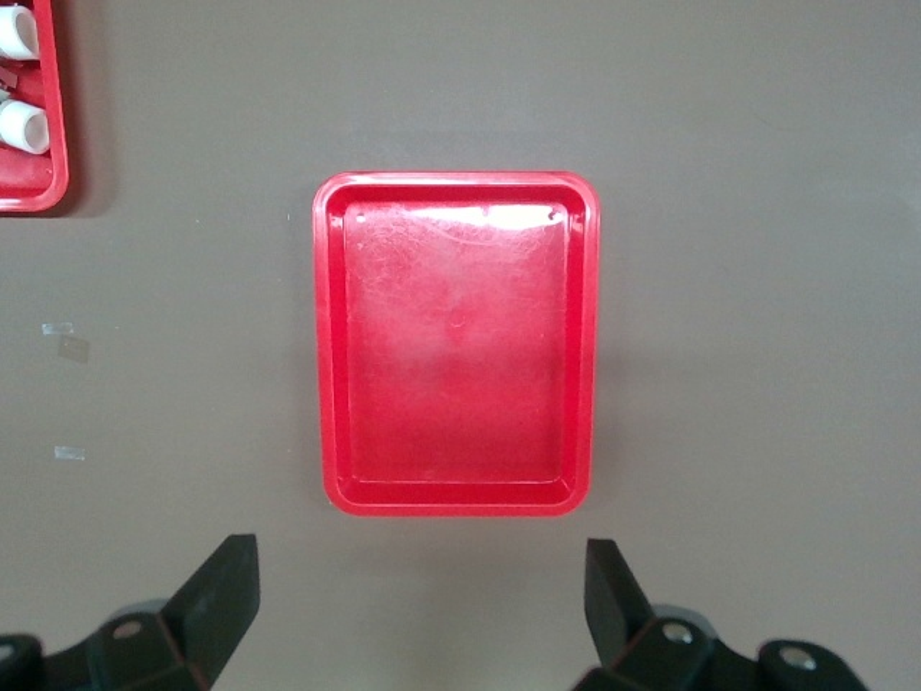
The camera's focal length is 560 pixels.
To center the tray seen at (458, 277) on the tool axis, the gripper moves 1 cm right and 8 cm up.
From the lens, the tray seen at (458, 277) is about 55 cm away.
